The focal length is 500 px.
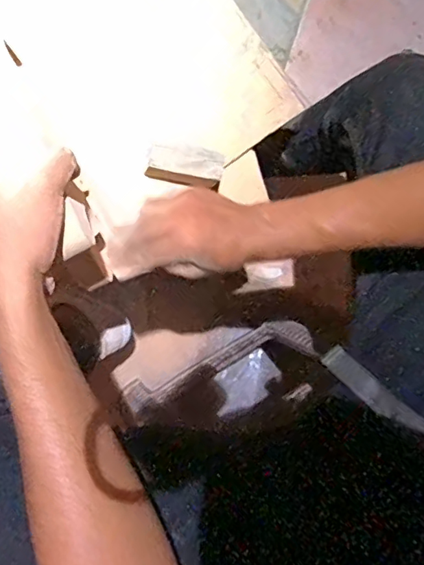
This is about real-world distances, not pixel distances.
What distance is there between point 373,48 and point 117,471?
3.380 ft

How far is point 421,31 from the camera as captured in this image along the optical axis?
42.97 inches

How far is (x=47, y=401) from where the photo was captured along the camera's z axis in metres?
0.29

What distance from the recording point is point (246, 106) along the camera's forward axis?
25.06 inches

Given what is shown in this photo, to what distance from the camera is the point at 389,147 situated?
23.33 inches

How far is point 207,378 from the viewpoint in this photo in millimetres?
860

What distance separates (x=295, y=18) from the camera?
1.07 meters

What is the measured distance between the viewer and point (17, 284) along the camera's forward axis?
29.5 centimetres

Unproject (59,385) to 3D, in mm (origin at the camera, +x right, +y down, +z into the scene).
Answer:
(-94, 62, 301)

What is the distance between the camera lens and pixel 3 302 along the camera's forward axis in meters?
0.29

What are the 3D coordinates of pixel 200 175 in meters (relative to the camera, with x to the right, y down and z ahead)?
(-0.017, -0.126, 0.578)

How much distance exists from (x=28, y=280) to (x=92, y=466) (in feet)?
0.38

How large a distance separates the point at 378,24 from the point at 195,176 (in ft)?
2.47

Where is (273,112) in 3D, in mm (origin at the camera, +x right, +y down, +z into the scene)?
(73, -219, 639)

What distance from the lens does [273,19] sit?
106.3 centimetres

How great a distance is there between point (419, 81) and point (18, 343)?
0.52 m
